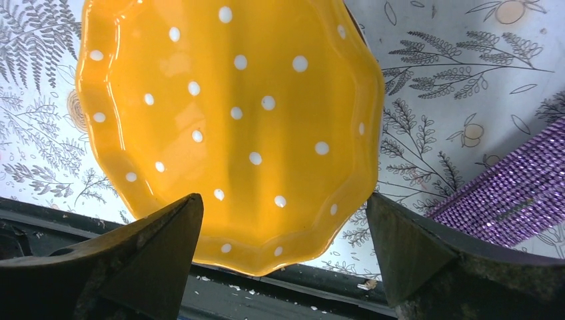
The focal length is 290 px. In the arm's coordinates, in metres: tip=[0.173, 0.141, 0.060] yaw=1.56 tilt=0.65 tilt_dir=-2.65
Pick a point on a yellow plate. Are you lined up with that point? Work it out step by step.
Yellow plate: pixel (230, 88)
Where the gripper would land if it went straight down: (297, 183)
Error right in the image ≈ -0.041 m
Error up in the image ≈ 0.054 m
Image right, in the arm's axes = (cos(yaw), sin(yaw)) = (cos(1.56), sin(1.56)) = (0.011, 1.000)
Image up, in the arm's axes = (-sin(yaw), cos(yaw)) = (-1.000, 0.011)
Move = error right · image right + error up · image up = -0.041 · (0.011, 1.000) + 0.054 · (-1.000, 0.011) = (-0.054, -0.040) m
Goal = tip + move = (0.173, 0.141) + (-0.054, -0.040) = (0.119, 0.101) m
Length of the move = √((-0.054)² + (-0.040)²) = 0.067 m
Lined up (within 0.02 m)? 0.067 ≥ 0.02, so no
